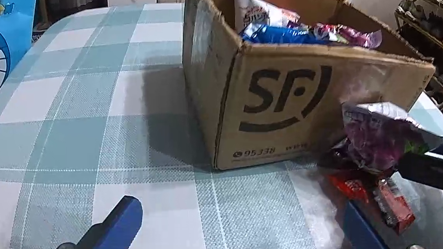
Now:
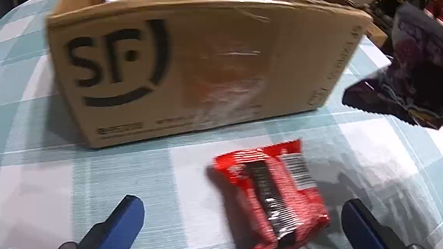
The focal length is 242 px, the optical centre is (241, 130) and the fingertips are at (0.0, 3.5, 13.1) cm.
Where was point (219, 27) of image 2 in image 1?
[358, 78]
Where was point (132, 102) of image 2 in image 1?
[278, 130]
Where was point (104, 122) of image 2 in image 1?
[243, 146]
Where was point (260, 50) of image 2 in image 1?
[372, 94]
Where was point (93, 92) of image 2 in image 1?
[254, 118]
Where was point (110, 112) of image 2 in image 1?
[253, 136]
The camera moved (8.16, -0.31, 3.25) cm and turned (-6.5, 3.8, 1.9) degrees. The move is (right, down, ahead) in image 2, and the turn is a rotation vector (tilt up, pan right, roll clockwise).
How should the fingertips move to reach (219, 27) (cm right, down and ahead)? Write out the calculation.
Match in image 1: (358, 78)
Lens distortion: too large to triangulate
Depth ≈ 11.7 cm
Right of the camera ≈ -1.1 cm
Down from the camera ≈ -5.4 cm
From the fingertips = (right, down, depth) − fingertips = (-1.1, -5.4, 11.7) − (0.0, 3.5, 13.1) = (-1.1, -8.9, -1.4) cm
Would the fingertips close on that exact spot? no
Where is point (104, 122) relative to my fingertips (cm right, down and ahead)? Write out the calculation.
Match in image 1: (243, 146)
Lens distortion: too large to triangulate
Depth ≈ 14.0 cm
Right of the camera ≈ -9.0 cm
Down from the camera ≈ -0.6 cm
From the fingertips = (right, down, depth) − fingertips = (-9.0, -0.6, 14.0) − (0.0, 3.5, 13.1) = (-9.0, -4.1, 0.9) cm
Would the fingertips close on that exact spot? no
